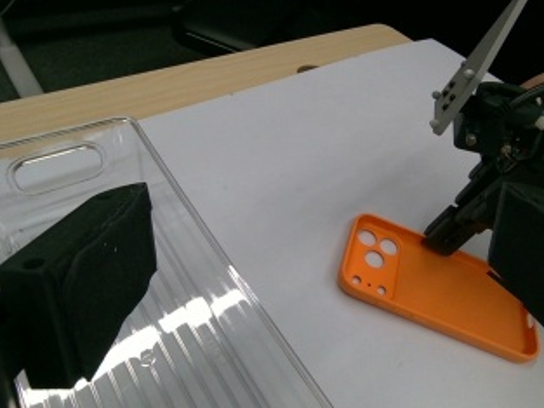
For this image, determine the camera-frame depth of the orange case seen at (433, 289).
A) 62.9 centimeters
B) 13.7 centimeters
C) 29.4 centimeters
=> C
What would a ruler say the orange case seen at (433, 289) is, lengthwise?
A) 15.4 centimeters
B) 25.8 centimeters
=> A
